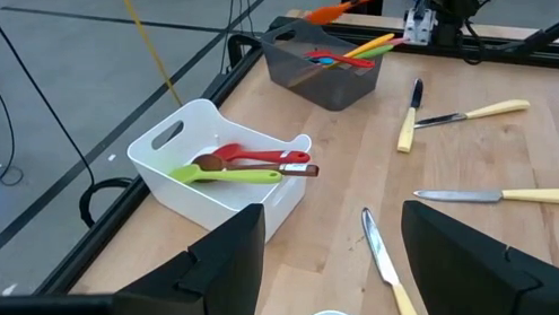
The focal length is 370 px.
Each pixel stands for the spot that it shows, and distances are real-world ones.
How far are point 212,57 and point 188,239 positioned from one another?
2.421 m

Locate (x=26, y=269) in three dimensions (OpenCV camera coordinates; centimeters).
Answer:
(-98.7, 43.7, 147.2)

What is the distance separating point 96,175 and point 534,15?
3.252m

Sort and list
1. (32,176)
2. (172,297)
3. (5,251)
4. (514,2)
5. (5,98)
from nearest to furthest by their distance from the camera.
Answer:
(172,297) < (5,251) < (32,176) < (5,98) < (514,2)

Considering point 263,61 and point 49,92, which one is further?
point 49,92

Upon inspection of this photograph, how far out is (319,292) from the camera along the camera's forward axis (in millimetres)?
373

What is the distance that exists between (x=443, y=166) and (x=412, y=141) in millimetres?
63

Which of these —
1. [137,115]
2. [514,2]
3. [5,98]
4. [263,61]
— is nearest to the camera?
[263,61]

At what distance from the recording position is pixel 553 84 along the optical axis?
61.6 cm

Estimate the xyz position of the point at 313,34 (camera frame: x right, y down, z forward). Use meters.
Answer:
(0.068, -0.243, 0.713)

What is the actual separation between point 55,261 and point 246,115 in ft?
4.233

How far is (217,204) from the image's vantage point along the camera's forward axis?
1.220 feet

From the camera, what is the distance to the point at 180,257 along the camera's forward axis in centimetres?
7.3

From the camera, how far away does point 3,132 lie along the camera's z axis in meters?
2.185

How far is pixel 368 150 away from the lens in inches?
20.78

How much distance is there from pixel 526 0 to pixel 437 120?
3.246 metres

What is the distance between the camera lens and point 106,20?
130.32 inches

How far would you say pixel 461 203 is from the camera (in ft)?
1.453

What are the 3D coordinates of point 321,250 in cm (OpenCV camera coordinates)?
(4.7, 10.4, 41.1)

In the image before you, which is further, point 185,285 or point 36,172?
point 36,172

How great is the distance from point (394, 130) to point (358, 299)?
0.287m

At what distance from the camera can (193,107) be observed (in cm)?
50.6

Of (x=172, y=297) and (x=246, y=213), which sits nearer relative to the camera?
(x=172, y=297)
